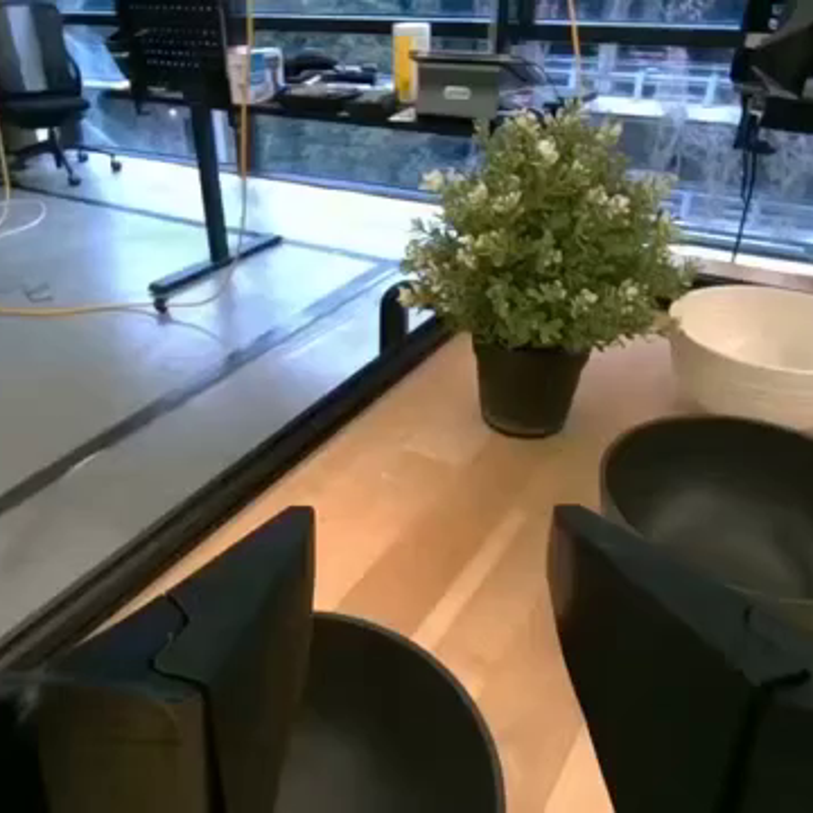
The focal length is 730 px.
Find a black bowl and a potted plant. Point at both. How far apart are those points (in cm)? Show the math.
Black bowl: at (762, 506), depth: about 43.2 cm
Potted plant: at (540, 267), depth: about 43.8 cm
Gap across the image: about 19.4 cm
Depth gap = 43.8 - 43.2 = 0.6 cm
Total distance = sqrt(gap across the image^2 + depth gap^2) = sqrt(19.4^2 + 0.6^2) = 19.4 cm
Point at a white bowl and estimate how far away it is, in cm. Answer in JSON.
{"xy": [793, 373], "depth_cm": 47.6}
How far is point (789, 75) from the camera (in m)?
0.483
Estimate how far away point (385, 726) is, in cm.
30.4
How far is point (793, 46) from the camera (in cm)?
47.6
